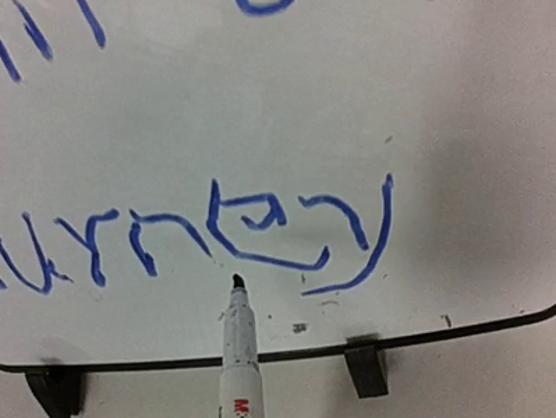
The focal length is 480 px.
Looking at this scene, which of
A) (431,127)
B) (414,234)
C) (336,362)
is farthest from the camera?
(336,362)

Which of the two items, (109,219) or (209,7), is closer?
(209,7)

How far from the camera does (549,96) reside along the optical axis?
0.12 metres

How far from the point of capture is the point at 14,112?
0.14 m

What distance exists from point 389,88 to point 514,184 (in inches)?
2.06

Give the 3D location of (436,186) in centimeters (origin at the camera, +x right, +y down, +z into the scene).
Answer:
(4.8, -0.7, 14.1)

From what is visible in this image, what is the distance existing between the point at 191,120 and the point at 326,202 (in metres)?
0.05

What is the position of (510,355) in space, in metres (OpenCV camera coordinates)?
(0.104, 0.064, 0.191)

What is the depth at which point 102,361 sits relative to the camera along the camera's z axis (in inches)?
8.31

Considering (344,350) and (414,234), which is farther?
(344,350)

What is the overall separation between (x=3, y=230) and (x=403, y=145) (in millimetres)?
147

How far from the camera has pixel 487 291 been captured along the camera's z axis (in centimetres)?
16.6

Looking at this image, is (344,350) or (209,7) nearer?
(209,7)

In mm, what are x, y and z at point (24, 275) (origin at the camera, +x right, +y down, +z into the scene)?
(-104, 27, 178)

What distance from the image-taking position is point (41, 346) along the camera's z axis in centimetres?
20.9

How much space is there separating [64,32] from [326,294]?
123 mm

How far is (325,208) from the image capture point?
149 millimetres

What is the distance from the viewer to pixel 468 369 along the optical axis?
0.633 ft

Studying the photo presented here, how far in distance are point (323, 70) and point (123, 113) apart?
2.31 inches

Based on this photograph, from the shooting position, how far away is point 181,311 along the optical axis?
0.601 feet

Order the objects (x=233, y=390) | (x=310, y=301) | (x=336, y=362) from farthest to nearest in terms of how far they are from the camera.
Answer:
(x=336, y=362)
(x=310, y=301)
(x=233, y=390)

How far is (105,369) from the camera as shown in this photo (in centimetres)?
21.6

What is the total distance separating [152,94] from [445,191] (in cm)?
9.1
